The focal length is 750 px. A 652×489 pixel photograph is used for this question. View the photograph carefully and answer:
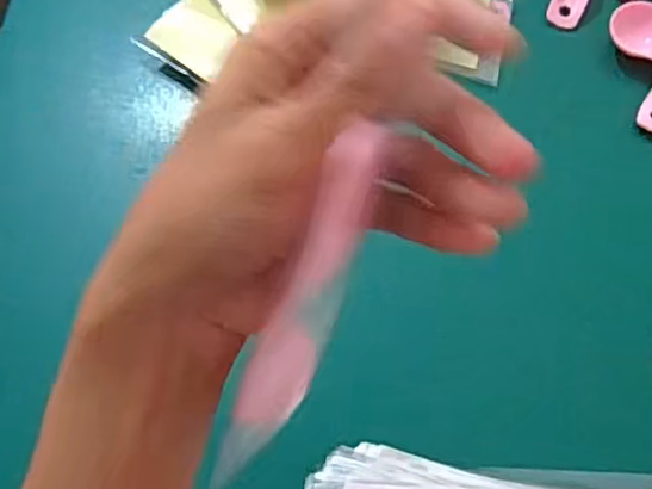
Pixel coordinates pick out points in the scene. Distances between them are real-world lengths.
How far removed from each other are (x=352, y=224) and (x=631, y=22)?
0.324 meters

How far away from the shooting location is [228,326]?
21.9cm

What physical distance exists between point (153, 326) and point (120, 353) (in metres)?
0.012

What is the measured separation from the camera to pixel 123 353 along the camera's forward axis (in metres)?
0.215

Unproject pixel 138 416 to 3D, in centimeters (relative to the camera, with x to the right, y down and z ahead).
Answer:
(-5.3, 4.9, 22.2)

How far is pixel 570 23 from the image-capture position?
0.448 metres

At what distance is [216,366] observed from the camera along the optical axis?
225mm

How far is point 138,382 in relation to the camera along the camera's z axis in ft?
0.716

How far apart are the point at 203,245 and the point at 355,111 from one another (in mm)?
54

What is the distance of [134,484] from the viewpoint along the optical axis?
0.743 feet

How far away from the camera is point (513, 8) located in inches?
17.76

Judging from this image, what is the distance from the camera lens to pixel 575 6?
0.446 metres

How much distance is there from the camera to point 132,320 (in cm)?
21.0

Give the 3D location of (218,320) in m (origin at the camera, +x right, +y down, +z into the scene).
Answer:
(-0.030, 0.021, 0.218)

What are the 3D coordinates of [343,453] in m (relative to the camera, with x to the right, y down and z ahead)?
(0.009, 0.095, 0.348)
